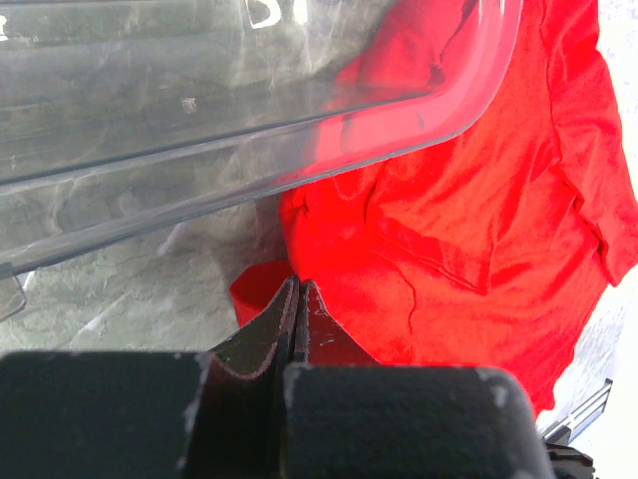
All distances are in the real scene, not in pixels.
The distance from the spot at x=424, y=272 to the spot at x=263, y=261 is 0.13m.
The distance from the t-shirt at x=478, y=200 to the spot at x=517, y=41 is 0.11m.
The distance from the spot at x=202, y=136 to the spot at x=89, y=416 is 0.16m.
The distance from the spot at x=226, y=131 to the spot at x=270, y=102 is 0.03m.
From where the picture was taken, the t-shirt at x=478, y=200 is about 0.30m away.
